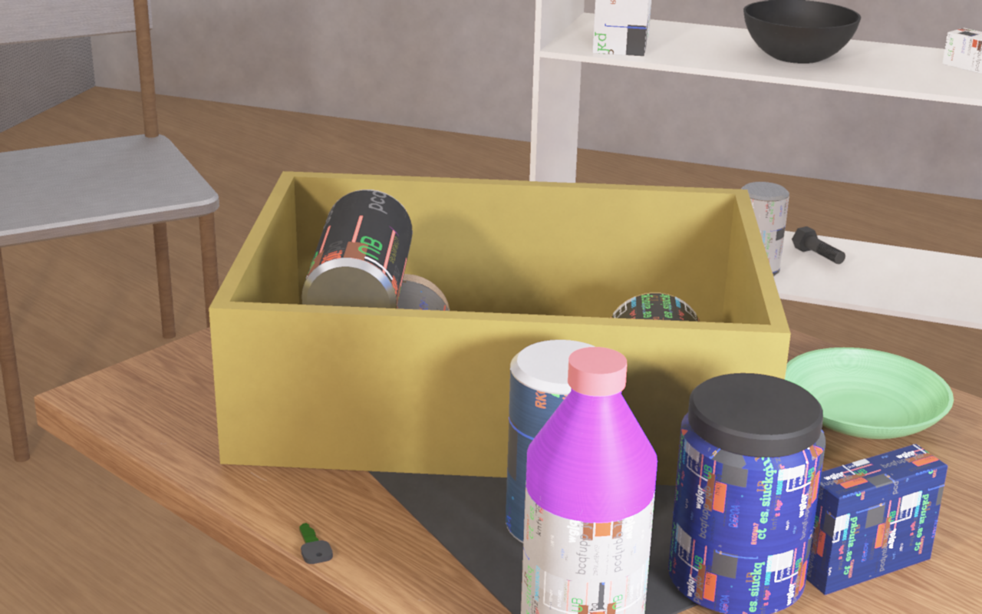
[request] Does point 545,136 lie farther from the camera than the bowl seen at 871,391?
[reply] Yes.
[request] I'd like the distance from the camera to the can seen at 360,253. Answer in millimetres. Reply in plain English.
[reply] About 977 mm.
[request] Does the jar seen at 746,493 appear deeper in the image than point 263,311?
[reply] No.
